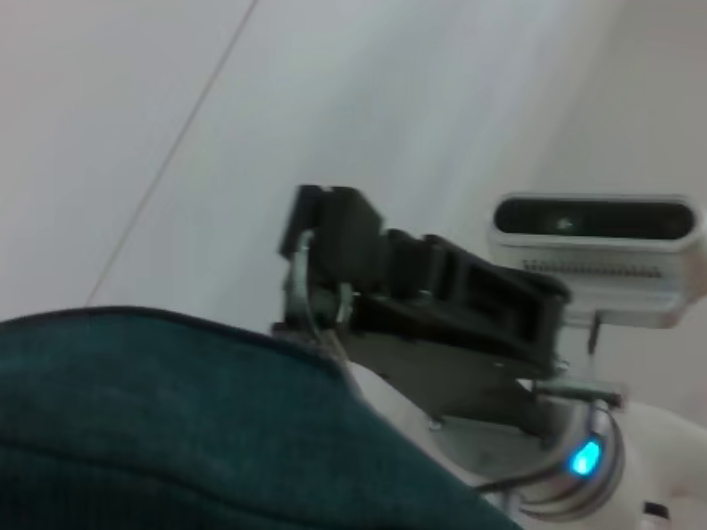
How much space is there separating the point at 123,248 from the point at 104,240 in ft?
0.094

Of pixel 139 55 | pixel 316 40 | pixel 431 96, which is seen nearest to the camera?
pixel 139 55

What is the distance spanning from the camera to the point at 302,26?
819mm

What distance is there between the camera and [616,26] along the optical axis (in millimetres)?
1893

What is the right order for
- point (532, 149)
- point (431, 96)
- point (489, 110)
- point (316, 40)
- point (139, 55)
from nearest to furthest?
point (139, 55)
point (316, 40)
point (431, 96)
point (489, 110)
point (532, 149)

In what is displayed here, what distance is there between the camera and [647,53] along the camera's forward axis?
6.166 feet

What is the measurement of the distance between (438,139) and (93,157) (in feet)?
2.236

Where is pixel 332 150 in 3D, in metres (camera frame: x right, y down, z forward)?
(-0.021, -0.117, 0.993)

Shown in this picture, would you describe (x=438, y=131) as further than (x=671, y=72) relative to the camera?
No

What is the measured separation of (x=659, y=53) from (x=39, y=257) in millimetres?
1514

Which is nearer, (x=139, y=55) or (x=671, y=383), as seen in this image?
(x=139, y=55)

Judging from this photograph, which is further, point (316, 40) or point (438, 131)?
point (438, 131)

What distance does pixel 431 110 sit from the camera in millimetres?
1196

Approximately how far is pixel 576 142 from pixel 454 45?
0.763 metres

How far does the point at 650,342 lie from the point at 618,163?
339 mm

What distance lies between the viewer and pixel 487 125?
56.37 inches

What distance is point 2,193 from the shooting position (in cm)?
59.2

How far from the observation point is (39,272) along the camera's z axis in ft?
2.167

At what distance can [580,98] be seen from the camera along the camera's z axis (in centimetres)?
187.4

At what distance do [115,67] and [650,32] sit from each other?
1.481 meters

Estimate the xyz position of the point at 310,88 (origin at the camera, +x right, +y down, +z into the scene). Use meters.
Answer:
(-0.039, -0.162, 0.887)

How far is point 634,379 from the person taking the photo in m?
1.798

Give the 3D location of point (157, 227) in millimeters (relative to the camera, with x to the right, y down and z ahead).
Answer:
(-155, -30, 764)
